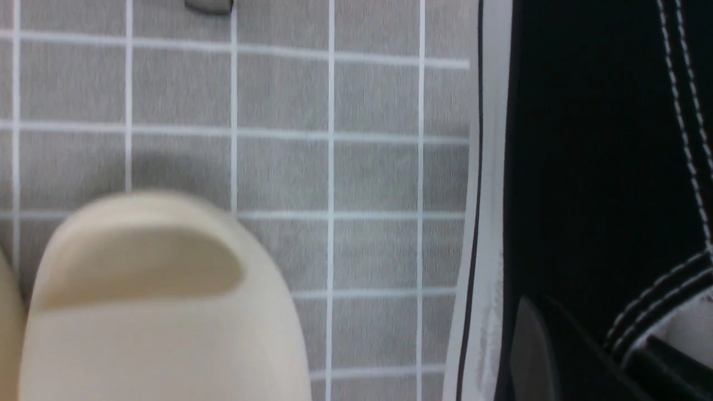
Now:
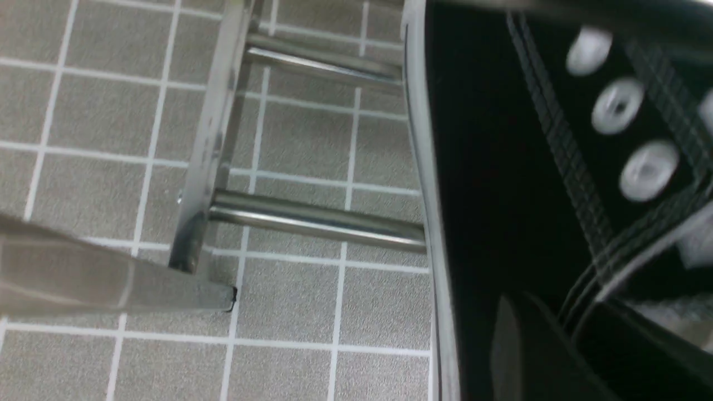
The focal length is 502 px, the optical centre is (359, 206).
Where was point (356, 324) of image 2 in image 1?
[349, 33]
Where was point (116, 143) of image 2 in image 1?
out of view
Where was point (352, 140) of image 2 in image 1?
out of view
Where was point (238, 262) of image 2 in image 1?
out of view
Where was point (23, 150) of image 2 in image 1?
out of view
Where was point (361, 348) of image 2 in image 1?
[355, 55]
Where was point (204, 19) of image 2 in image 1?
out of view
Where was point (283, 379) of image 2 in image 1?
[286, 82]
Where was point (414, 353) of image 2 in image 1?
[404, 60]
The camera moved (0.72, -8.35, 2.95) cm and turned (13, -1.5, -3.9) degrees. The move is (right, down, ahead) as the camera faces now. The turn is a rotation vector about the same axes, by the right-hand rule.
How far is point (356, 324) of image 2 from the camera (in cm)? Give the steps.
In image 1: (349, 33)
Lens distortion: small
With the camera's turn undone = (349, 33) rotated by (-13, 1.5, 3.9) degrees = (370, 153)
Shift in y = 153 - 324 = -171 px
Pixels from centre = 153 - 206 = -53 px
Depth = (focal length · move down - pixels from centre · move ahead) / shift = (502 · (-8.35) - (-53) · 2.95) / (-171) = (-4191.7 - (-156.35)) / (-171) = -4035.35 / (-171) = 23.6 cm
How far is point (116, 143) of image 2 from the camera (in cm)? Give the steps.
In image 1: out of view, so can't triangulate
Estimated depth ≈ 23.4 cm
